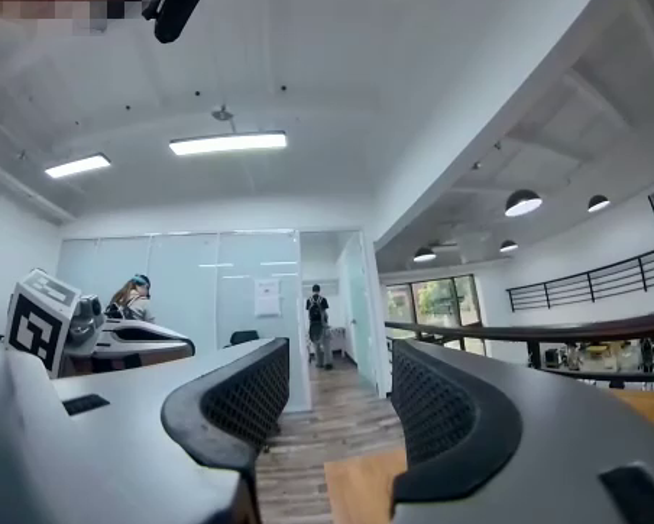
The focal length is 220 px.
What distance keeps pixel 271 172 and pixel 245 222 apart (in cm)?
87.2

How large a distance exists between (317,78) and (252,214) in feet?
6.450

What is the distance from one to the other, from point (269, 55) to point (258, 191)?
1.820 metres

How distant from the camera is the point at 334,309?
543.2 centimetres

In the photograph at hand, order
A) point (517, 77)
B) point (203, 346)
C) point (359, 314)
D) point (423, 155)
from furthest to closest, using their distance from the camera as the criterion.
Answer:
1. point (359, 314)
2. point (203, 346)
3. point (423, 155)
4. point (517, 77)

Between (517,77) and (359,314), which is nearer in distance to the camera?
(517,77)

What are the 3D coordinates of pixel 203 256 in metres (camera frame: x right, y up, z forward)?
(-1.688, 0.037, 2.821)

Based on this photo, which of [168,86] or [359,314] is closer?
[168,86]

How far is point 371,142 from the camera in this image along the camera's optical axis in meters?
2.831

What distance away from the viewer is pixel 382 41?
152.2cm

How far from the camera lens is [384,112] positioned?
2238mm

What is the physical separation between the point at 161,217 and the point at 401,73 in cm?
370.8

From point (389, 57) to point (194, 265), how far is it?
3512mm

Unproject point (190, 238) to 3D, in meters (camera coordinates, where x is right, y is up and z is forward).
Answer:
(-1.935, 0.293, 2.850)

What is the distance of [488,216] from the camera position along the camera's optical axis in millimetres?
5305

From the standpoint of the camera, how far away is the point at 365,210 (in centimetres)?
315.1

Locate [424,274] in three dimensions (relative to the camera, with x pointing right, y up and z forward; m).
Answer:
(2.785, -0.400, 5.946)

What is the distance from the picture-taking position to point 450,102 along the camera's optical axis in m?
1.158

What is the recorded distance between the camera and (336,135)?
2739 millimetres

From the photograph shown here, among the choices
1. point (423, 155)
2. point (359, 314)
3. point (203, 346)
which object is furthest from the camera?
point (359, 314)

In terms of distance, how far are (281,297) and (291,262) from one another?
0.473 m

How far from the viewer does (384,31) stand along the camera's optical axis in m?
1.420

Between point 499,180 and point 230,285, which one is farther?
point 499,180
